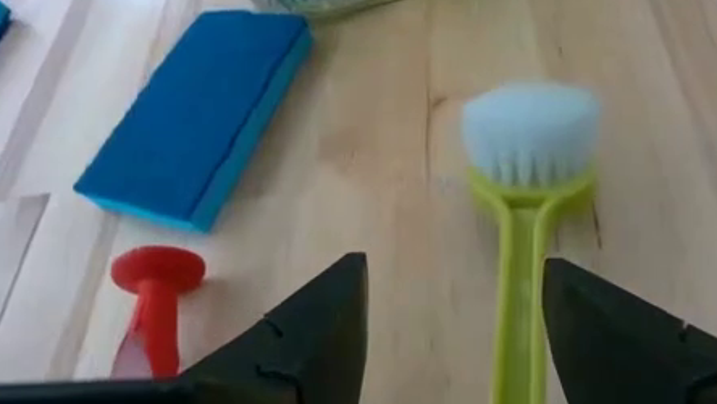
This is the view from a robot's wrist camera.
> camera to the yellow-green brush seen at (527, 199) distance pls
Roughly is fine.
14 cm
> The point at (448, 306) and the point at (386, 58): which one is nearer to the camera?
the point at (448, 306)
> What's the camera depth reading for the point at (96, 185)? Roughly is fine.
22 cm
> I need to know which is nearer the camera, the point at (157, 151) or the point at (125, 50).
the point at (157, 151)
> I want to know how far the point at (679, 0) is from the camera. Roughly is fine.
18 cm
